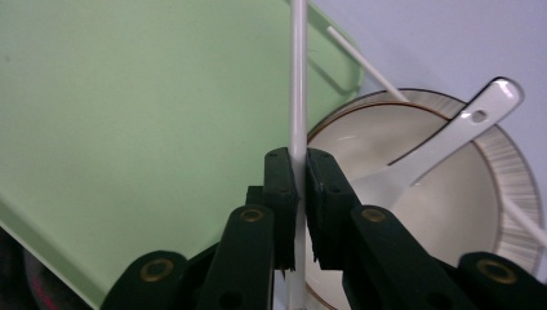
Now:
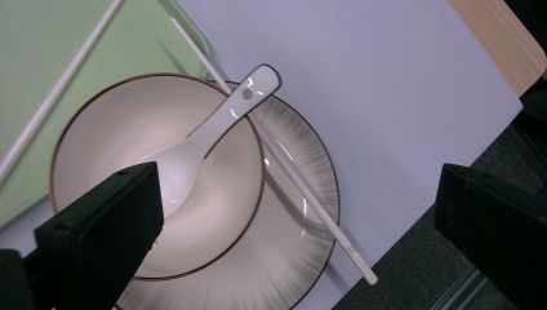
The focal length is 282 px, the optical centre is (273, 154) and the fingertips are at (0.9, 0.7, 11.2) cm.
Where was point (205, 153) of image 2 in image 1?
[413, 180]
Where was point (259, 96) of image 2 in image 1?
[496, 116]
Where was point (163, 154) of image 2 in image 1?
[356, 184]
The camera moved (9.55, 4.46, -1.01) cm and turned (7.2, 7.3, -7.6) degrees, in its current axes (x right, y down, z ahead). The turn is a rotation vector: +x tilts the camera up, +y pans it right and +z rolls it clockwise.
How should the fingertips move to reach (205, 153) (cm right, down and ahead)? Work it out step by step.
Same point in image 1: (413, 180)
Lens distortion: small
Without the rotation = (413, 180) rotated by (-7.2, -7.3, 7.6) degrees = (367, 230)
Shift in x = 367 - 205 = 162 px
Pixels from centre = 367 - 273 = 94 px
Depth = (focal length · move right - pixels from centre · move ahead) / shift = (282 · 9.55 - 94 · (-1.01)) / 162 = (2693.1 - (-94.94)) / 162 = 2788.04 / 162 = 17.2 cm
Right of the camera = (x - centre x) · depth / focal length = (205 - 273) · 17.2 / 282 = -4.1 cm
Down from the camera = (y - centre y) · depth / focal length = (153 - 154) · 17.2 / 282 = -0.1 cm
Offset = (right, down, depth) - fingertips = (-4.1, -0.1, 17.2) - (0.9, 0.7, 11.2) = (-5.0, -0.8, 6.0) cm
Between the fingers? no
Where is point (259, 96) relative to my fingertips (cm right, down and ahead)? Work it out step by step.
Same point in image 1: (496, 116)
Lens distortion: small
Without the rotation = (496, 116) rotated by (-7.2, -7.3, 7.6) degrees = (443, 178)
Shift in x = 443 - 259 = 184 px
Pixels from centre = 443 - 273 = 170 px
Depth = (focal length · move right - pixels from centre · move ahead) / shift = (282 · 9.55 - 170 · (-1.01)) / 184 = (2693.1 - (-171.7)) / 184 = 2864.8 / 184 = 15.6 cm
Right of the camera = (x - centre x) · depth / focal length = (259 - 273) · 15.6 / 282 = -0.8 cm
Down from the camera = (y - centre y) · depth / focal length = (96 - 154) · 15.6 / 282 = -3.2 cm
Offset = (right, down, depth) - fingertips = (-0.8, -3.2, 15.6) - (0.9, 0.7, 11.2) = (-1.7, -3.9, 4.4) cm
Between the fingers? no
